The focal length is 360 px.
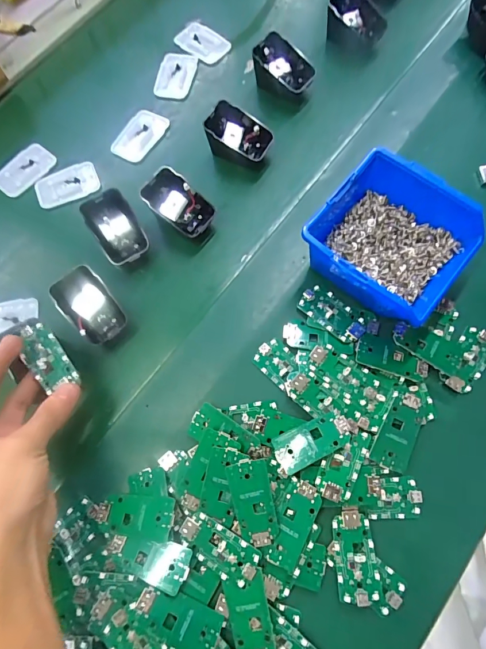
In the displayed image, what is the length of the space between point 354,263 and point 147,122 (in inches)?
11.98

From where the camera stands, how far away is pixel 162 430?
0.305 meters

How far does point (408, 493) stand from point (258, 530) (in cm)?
12.7

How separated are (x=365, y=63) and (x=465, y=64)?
112 mm

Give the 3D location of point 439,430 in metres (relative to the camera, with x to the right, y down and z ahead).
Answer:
(0.168, 0.091, 0.297)

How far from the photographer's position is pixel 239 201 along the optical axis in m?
0.396

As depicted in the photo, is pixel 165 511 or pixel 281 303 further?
pixel 281 303

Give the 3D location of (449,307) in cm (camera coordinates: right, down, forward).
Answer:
(19.2, -1.4, 33.3)

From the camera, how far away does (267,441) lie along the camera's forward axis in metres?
0.293

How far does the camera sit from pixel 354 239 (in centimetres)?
33.0

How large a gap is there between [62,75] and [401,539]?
69.1cm

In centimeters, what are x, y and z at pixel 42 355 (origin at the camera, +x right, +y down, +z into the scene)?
(-16.3, 2.6, 29.2)

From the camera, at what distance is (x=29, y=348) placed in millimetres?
293

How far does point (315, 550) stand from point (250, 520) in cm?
5.7

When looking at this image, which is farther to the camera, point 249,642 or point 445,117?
point 445,117

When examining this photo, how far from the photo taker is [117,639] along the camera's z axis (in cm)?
23.3

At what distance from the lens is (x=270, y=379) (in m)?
0.318

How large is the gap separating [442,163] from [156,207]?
1.002ft

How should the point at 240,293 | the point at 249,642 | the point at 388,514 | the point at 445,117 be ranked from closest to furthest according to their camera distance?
the point at 249,642 → the point at 388,514 → the point at 240,293 → the point at 445,117

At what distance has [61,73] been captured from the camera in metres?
0.534

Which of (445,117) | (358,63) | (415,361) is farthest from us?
(358,63)

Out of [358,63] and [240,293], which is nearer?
[240,293]

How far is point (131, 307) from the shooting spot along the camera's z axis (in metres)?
0.371
